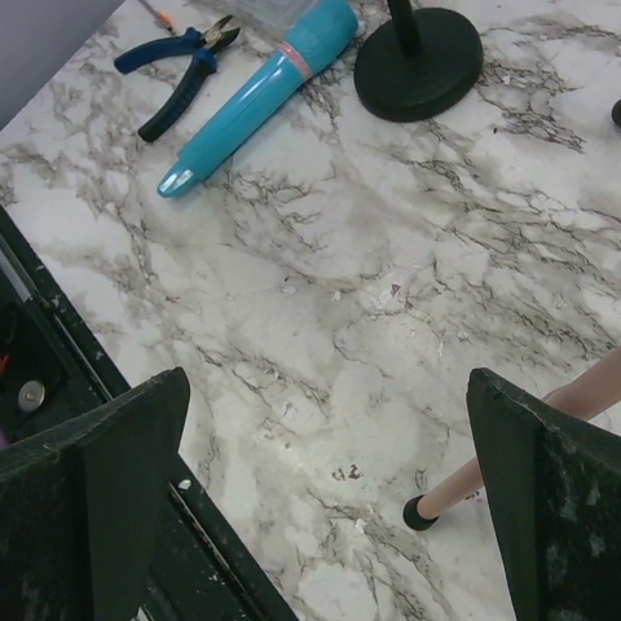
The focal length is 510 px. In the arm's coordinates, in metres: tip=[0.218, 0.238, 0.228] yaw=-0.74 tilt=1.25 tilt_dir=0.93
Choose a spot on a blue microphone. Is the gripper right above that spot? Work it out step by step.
Blue microphone: pixel (321, 35)
Going straight down, the gripper lands at: (432, 451)
Error right in the picture ~ -0.062 m
Error up in the picture ~ 0.343 m
Picture right, in the arm's axes = (cos(yaw), sin(yaw)) = (cos(-0.74), sin(-0.74)) = (0.738, -0.674)
Picture up, in the arm's axes = (-sin(yaw), cos(yaw)) = (0.674, 0.738)
Move = error right * picture right + error up * picture up = -0.062 * (0.738, -0.674) + 0.343 * (0.674, 0.738) = (0.185, 0.295) m
Target = tip + move = (0.218, 0.238) + (0.185, 0.295) = (0.403, 0.533) m
Distance to move = sqrt(0.185**2 + 0.295**2) = 0.348 m
Lined up (within 0.02 m)? 0.348 >= 0.02, so no
